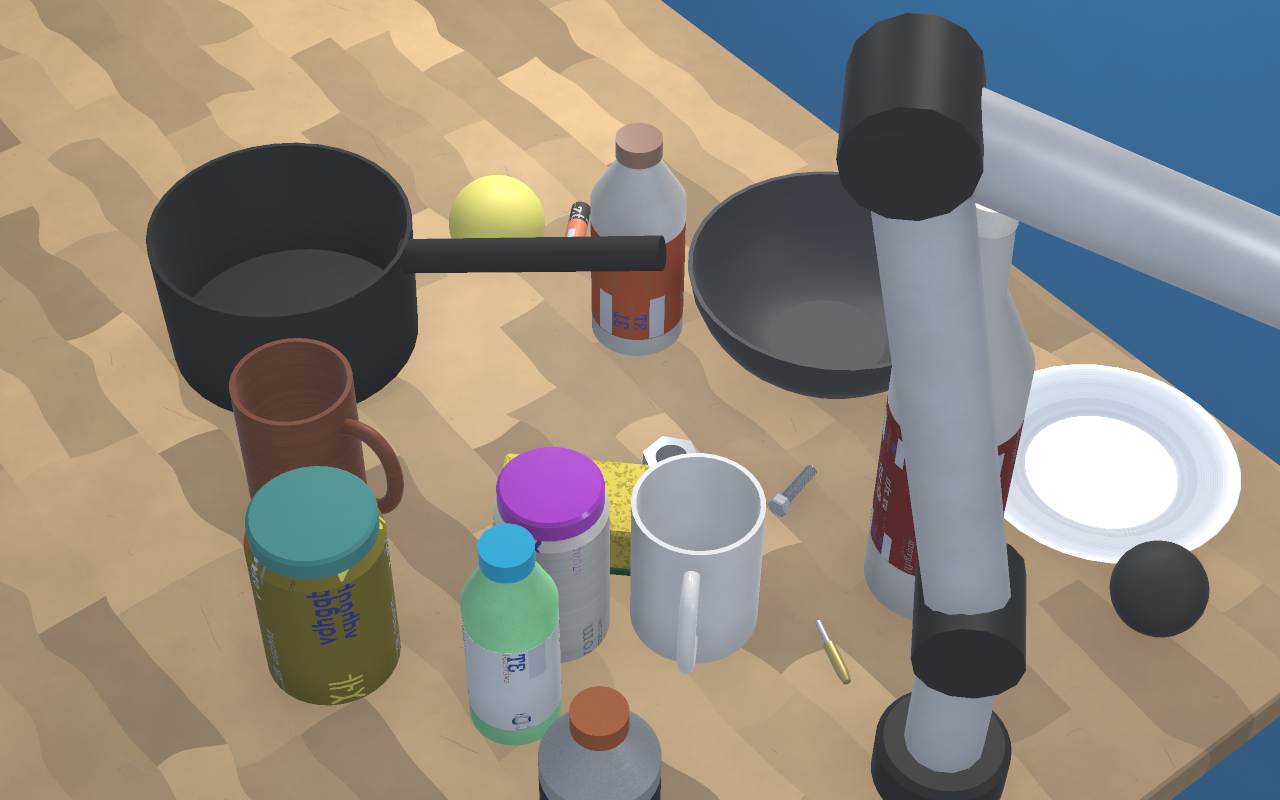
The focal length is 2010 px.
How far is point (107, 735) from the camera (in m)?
1.138
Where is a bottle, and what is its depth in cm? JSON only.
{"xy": [599, 752], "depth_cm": 100.0}
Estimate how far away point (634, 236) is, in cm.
125.5
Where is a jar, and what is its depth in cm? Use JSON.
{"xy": [564, 536], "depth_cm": 109.2}
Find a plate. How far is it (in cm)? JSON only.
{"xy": [1118, 464], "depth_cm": 128.3}
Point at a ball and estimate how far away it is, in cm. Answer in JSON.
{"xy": [1159, 588], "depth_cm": 115.5}
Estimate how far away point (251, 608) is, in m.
1.202
